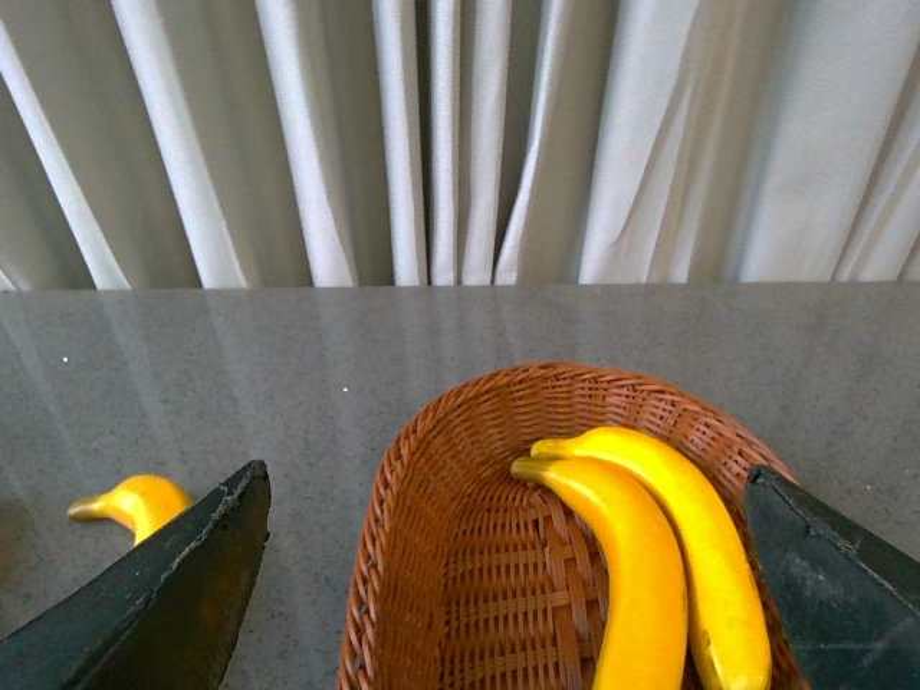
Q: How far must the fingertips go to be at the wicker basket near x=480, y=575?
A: About 10.2 in from the wicker basket near x=480, y=575.
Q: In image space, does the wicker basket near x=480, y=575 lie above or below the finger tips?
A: In the shot, the wicker basket near x=480, y=575 is below the finger tips.
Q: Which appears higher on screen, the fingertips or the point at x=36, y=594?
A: The fingertips are higher in the frame.
